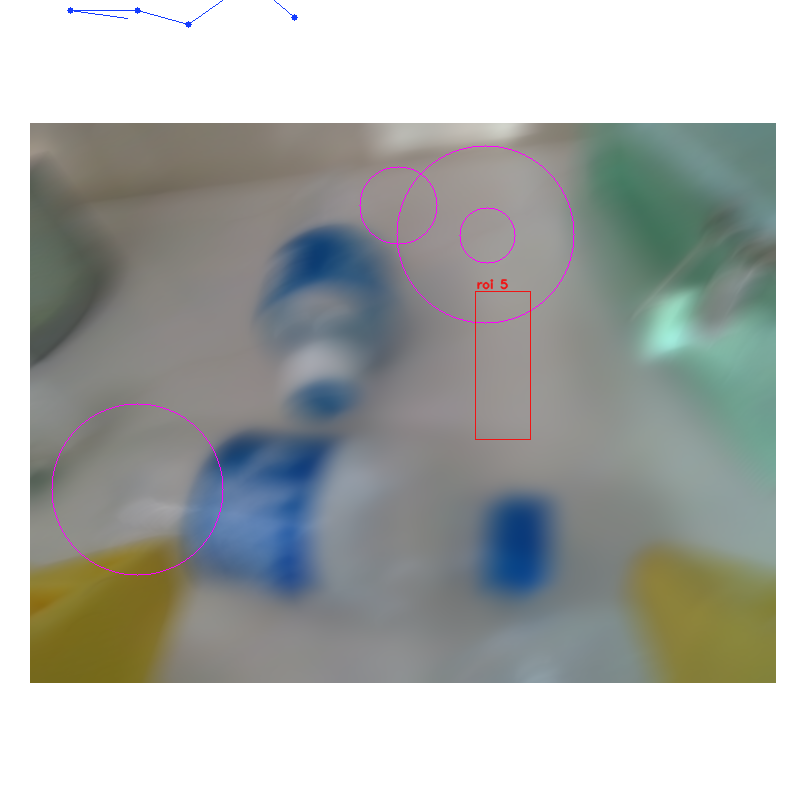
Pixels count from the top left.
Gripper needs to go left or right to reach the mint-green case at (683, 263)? right
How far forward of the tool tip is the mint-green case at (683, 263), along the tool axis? roughly 8.9 cm
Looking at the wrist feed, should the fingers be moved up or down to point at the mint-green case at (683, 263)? up
